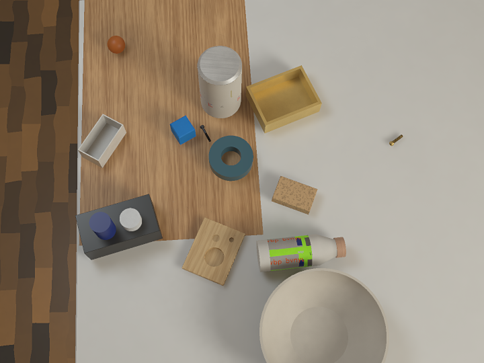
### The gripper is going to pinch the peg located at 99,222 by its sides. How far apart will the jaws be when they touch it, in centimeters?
3.0

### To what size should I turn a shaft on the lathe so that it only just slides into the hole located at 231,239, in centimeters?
0.8

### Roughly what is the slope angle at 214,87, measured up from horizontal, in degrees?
89

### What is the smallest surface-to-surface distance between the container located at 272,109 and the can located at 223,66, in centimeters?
1.0

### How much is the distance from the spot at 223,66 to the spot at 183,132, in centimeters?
13.0

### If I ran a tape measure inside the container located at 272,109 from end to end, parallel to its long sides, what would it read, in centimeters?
9.0

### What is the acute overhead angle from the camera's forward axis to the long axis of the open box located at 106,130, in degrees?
26

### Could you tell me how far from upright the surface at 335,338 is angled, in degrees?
90

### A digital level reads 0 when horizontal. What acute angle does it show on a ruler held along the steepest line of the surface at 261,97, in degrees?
0

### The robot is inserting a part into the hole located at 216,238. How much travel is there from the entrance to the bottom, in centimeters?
0.3

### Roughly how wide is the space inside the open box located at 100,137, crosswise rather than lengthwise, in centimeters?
3.5

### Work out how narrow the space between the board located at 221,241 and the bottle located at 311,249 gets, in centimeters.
2.2

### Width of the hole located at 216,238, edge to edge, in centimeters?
1.1

